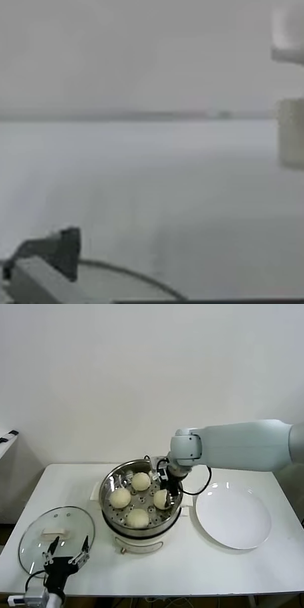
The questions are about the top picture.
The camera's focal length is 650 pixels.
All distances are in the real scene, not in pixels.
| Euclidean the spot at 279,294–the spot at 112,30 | 35.5 cm |
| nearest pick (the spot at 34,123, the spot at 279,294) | the spot at 279,294 |
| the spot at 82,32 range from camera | 69.4 cm |
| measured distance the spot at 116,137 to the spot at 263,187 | 17.9 cm |
